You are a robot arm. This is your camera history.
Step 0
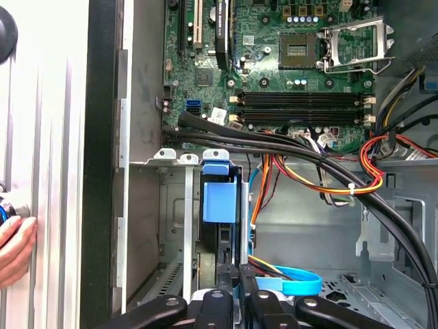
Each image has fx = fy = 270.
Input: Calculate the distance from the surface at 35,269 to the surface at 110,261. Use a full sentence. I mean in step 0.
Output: The vector from the surface at 35,269 to the surface at 110,261 has a length of 0.268 meters.
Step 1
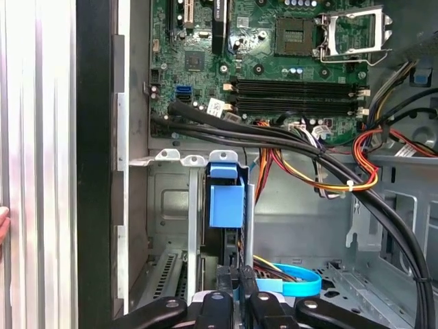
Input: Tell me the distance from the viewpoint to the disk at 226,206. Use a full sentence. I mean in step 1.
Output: The disk at 226,206 is at a depth of 0.169 meters.
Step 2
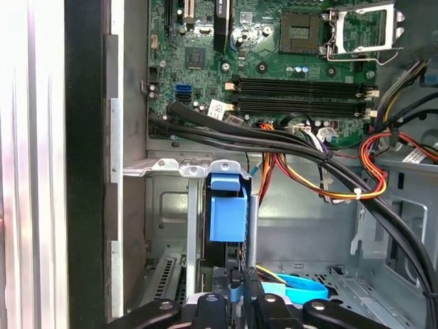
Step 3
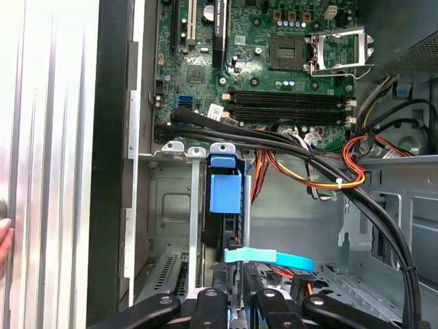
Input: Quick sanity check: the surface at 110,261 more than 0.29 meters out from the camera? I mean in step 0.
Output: No
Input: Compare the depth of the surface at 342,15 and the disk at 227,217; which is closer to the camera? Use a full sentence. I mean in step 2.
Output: Of the surface at 342,15 and the disk at 227,217, the lower depth value goes to the disk at 227,217.
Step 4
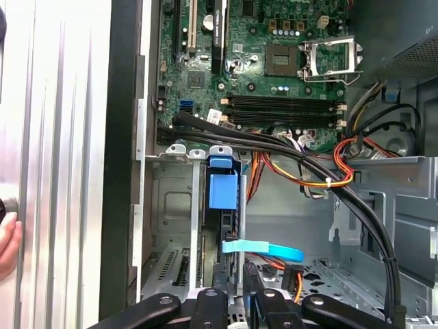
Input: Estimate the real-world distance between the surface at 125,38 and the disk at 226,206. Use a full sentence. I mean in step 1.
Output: The actual distance between the surface at 125,38 and the disk at 226,206 is close to 0.114 meters.
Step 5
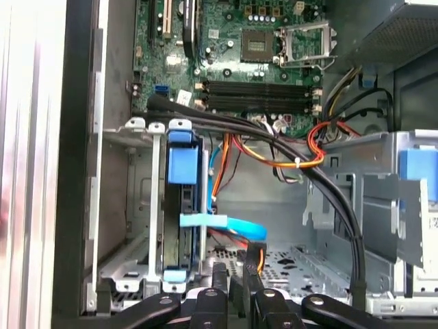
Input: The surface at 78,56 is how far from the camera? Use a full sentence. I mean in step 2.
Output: Relative to the camera, the surface at 78,56 sits at a depth of 0.131 meters.
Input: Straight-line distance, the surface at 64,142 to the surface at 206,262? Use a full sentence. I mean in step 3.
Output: A straight line from the surface at 64,142 to the surface at 206,262 would be 0.257 meters long.
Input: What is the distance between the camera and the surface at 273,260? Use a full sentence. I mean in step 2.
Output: The surface at 273,260 lies at roughly 0.327 meters from the camera.
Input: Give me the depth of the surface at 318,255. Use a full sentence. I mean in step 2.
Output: The camera sees the surface at 318,255 at a depth of 0.328 meters.
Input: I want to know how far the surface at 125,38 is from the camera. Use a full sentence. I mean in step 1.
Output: The surface at 125,38 has a depth from the camera of 0.151 meters.
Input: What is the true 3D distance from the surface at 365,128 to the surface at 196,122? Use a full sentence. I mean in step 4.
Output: Going straight from the surface at 365,128 to the surface at 196,122 covers 0.226 meters.
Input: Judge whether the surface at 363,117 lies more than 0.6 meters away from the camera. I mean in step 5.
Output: No
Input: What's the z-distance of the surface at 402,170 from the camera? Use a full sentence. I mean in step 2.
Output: From the look of it, the surface at 402,170 is 0.249 meters from the camera.
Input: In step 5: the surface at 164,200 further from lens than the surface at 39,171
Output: No
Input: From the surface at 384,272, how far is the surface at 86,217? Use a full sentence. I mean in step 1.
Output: The Euclidean distance from the surface at 384,272 to the surface at 86,217 measures 0.283 meters.
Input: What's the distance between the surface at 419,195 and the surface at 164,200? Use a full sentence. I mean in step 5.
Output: A string stretched from the surface at 419,195 to the surface at 164,200 would measure 0.181 meters.
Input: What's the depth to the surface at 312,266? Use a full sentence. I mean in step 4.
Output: The surface at 312,266 is at a depth of 0.355 meters.
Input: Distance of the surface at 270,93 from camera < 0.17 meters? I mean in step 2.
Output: No
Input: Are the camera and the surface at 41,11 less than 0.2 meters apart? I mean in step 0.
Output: No
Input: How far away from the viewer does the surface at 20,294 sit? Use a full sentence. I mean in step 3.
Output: The surface at 20,294 sits 0.333 meters from the camera.
